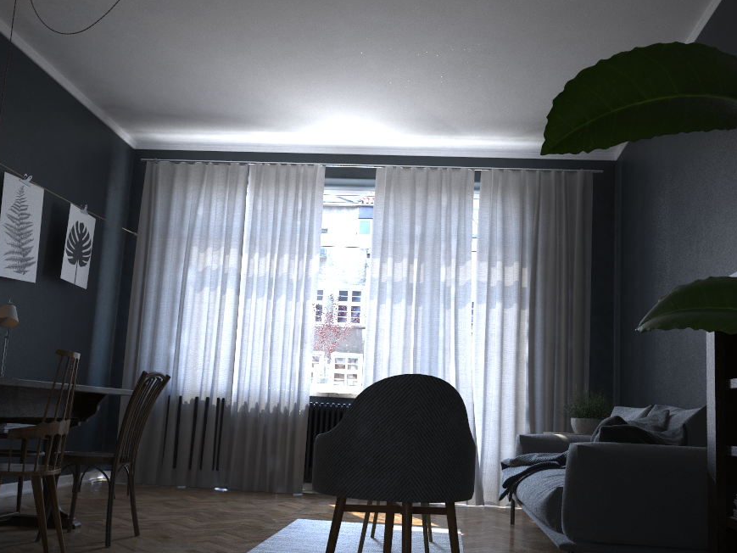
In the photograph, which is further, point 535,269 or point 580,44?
point 535,269

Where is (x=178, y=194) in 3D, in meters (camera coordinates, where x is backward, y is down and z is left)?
(-6.63, -0.71, 1.65)

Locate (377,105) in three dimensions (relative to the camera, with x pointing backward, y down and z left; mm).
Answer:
(-5793, -1301, -73)

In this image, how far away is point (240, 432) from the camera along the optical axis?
619cm

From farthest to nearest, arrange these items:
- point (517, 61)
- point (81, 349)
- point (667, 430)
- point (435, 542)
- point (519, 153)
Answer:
point (519, 153) > point (81, 349) > point (517, 61) > point (435, 542) > point (667, 430)

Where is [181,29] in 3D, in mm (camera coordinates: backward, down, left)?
(-4832, -1554, 1178)

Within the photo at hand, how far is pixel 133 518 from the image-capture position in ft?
12.2

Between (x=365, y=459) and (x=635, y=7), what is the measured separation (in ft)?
10.1

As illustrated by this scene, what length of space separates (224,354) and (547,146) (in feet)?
18.4

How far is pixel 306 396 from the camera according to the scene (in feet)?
20.3

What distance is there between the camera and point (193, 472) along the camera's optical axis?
615cm

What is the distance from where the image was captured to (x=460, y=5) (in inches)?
171

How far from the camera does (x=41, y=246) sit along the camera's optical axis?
17.8 feet

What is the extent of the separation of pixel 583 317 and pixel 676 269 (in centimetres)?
152

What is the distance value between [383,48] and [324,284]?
8.05 feet

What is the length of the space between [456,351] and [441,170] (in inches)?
60.6

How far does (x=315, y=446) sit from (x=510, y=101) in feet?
11.6

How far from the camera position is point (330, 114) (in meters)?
6.01

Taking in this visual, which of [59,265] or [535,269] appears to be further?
[535,269]

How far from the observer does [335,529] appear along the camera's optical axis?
9.14 ft

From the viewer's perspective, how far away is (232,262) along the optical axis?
650cm

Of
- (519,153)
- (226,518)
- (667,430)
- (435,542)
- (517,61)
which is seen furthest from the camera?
(519,153)

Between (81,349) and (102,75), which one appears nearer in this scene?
(102,75)
